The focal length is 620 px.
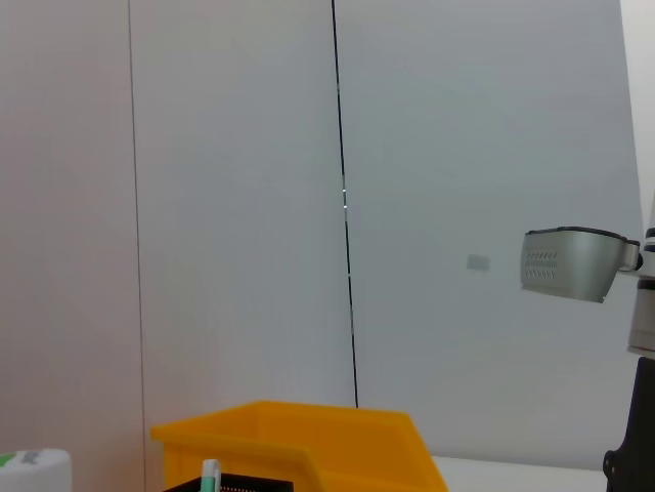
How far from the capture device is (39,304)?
523mm

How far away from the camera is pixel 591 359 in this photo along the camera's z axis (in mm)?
777

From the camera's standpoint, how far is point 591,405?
775 millimetres

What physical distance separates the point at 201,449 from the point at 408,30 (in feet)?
2.16

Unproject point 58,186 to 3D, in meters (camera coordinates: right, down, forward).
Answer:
(-0.230, -0.055, 0.552)

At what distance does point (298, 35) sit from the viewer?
0.90 metres

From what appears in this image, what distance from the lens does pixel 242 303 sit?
0.74 m

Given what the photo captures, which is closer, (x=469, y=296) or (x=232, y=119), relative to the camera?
(x=232, y=119)

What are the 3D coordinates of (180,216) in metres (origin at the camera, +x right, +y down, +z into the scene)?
(-0.150, -0.034, 0.670)

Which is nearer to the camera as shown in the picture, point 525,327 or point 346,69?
point 525,327

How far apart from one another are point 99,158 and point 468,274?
19.70 inches

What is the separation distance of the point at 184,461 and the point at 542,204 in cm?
54.2

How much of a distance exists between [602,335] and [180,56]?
599 millimetres

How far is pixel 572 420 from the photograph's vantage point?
2.576 feet

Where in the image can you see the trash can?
(297,446)

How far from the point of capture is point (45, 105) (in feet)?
1.80

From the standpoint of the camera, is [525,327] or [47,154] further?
[525,327]

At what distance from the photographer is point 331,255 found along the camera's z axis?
91.4 cm
